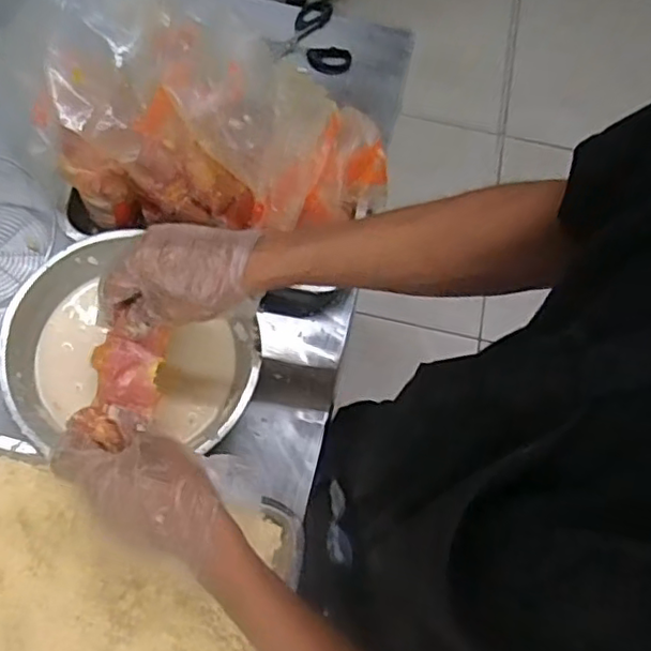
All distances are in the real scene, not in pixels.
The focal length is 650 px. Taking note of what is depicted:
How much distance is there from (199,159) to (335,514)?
0.346 metres

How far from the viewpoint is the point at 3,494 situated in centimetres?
55.2

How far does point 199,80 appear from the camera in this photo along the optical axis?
61.4cm

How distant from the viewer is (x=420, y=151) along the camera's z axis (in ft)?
6.614

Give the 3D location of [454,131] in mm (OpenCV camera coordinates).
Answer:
(361, -553, 1940)

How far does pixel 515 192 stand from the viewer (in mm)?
481

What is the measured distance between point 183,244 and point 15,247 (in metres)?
0.265

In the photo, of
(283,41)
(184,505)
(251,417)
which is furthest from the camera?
(283,41)

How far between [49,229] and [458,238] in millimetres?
443

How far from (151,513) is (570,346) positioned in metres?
0.286

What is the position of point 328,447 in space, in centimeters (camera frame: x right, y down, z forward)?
(0.2, 11.7, 62.5)

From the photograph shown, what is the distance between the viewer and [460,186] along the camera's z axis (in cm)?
217.5

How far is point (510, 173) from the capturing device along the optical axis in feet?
6.637

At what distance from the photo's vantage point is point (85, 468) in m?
0.451

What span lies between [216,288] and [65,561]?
284 mm

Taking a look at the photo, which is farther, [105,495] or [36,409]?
[36,409]

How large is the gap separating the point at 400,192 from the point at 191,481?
182.6 centimetres

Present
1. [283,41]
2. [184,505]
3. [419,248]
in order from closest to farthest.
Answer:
[184,505] → [419,248] → [283,41]

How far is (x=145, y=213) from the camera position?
2.153 feet

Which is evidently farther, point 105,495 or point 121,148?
point 121,148

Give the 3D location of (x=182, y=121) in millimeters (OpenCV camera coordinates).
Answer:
(-130, -185, 588)

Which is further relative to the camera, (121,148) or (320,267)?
(121,148)

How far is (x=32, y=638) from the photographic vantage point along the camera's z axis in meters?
0.523
